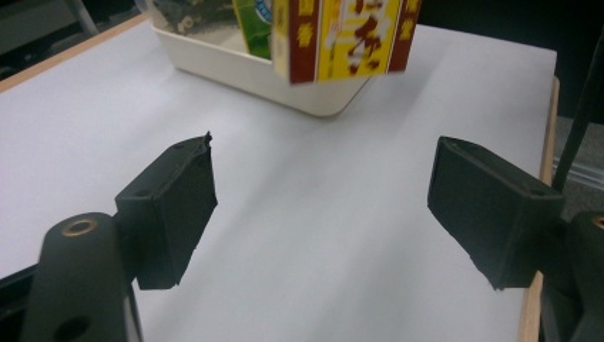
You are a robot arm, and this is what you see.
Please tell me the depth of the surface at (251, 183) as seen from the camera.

23.7 centimetres

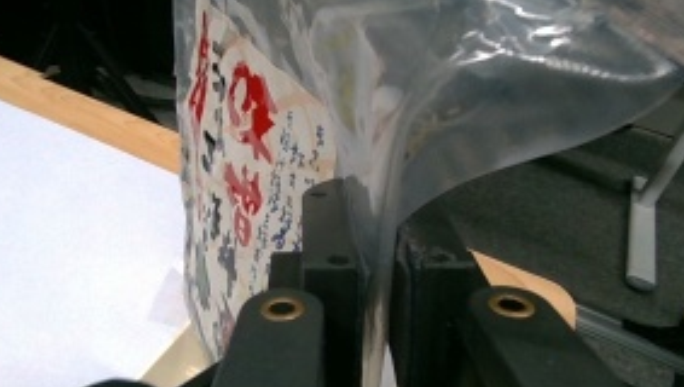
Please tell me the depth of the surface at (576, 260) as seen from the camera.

145.4 centimetres

